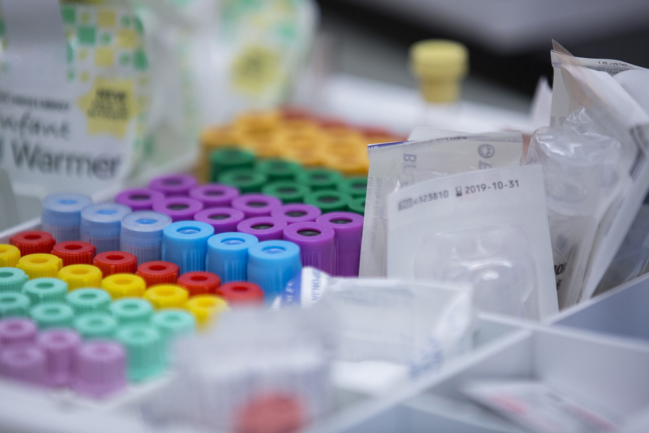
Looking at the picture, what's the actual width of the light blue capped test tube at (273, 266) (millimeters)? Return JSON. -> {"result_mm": 17}
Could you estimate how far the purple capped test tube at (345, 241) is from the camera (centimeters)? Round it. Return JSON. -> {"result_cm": 38}
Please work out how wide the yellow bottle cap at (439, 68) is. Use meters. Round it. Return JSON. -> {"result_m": 0.03}
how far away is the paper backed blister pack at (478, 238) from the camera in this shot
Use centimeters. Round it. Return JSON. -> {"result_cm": 35}
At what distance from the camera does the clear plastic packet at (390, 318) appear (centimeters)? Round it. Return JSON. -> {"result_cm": 33}
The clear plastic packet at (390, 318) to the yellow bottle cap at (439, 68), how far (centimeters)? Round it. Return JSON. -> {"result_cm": 24}
